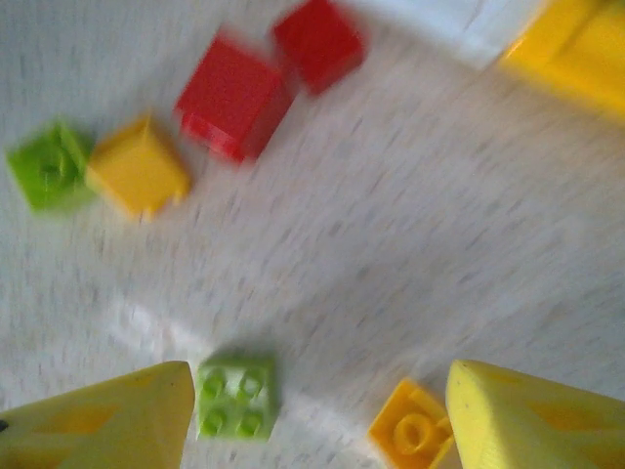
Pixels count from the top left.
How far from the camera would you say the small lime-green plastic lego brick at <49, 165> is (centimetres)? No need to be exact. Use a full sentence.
The small lime-green plastic lego brick at <49, 165> has a depth from the camera of 17 centimetres.
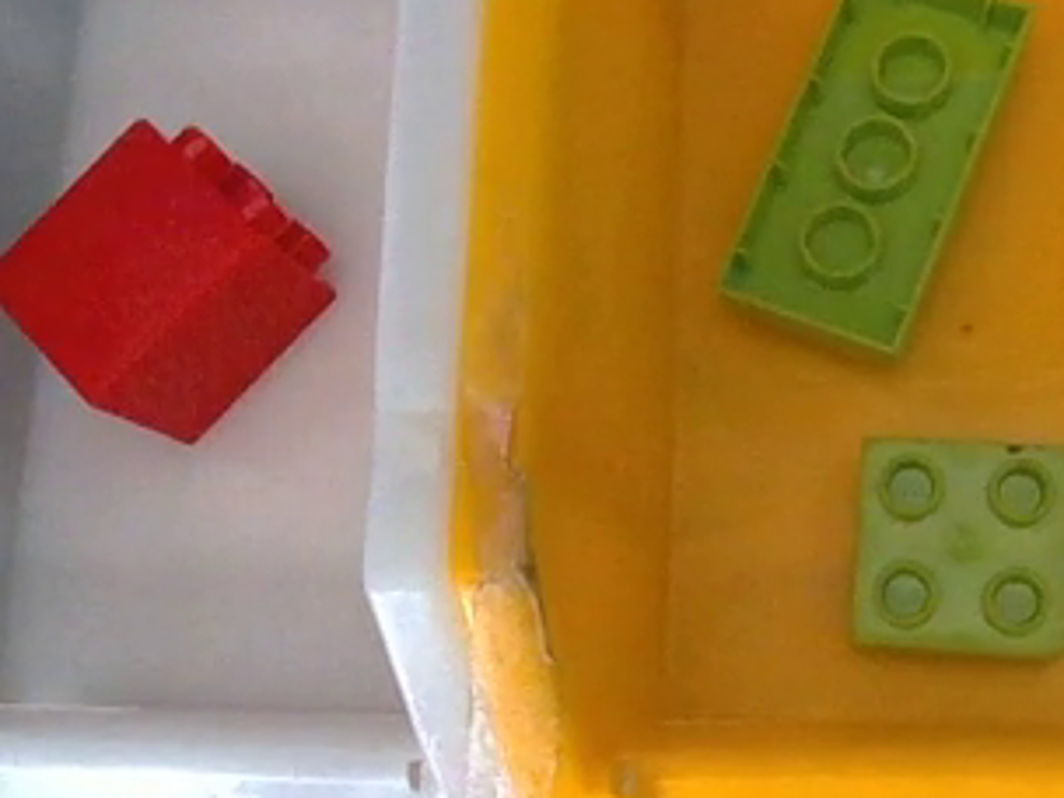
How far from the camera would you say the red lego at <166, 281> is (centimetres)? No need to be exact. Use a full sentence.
The red lego at <166, 281> has a depth from the camera of 22 centimetres.
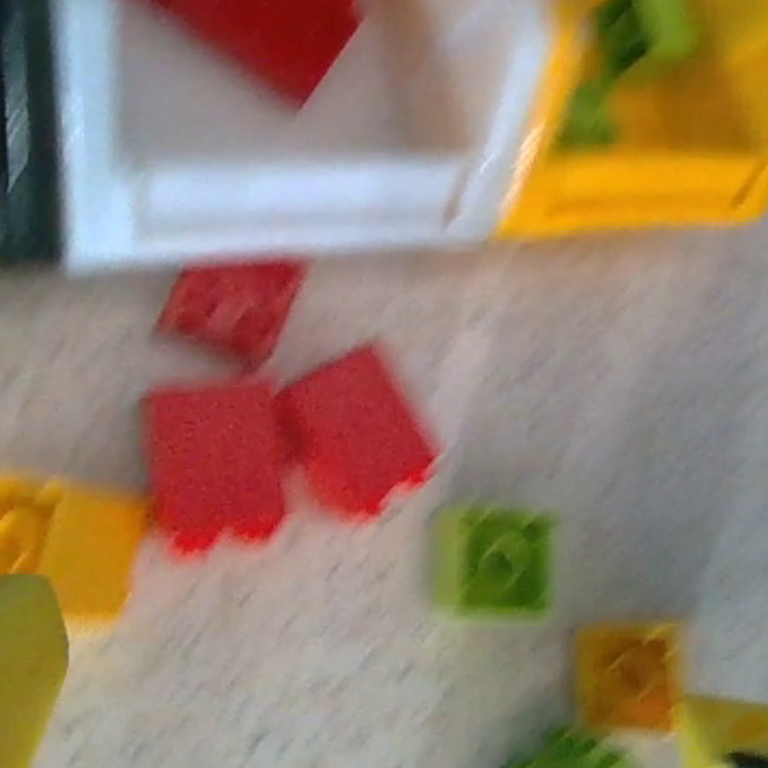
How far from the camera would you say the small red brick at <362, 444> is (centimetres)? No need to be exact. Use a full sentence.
The small red brick at <362, 444> has a depth from the camera of 23 centimetres.
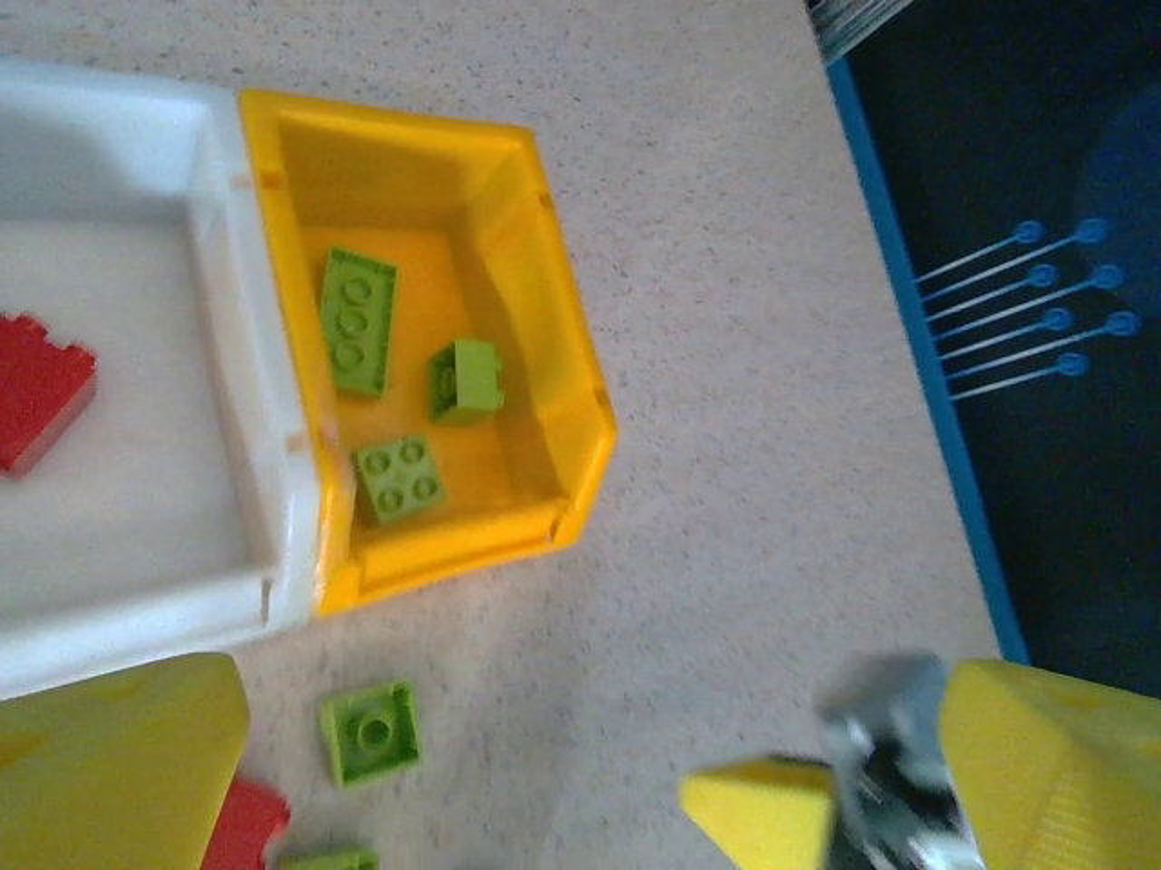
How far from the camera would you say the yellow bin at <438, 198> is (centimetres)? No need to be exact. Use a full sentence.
The yellow bin at <438, 198> has a depth from the camera of 32 centimetres.
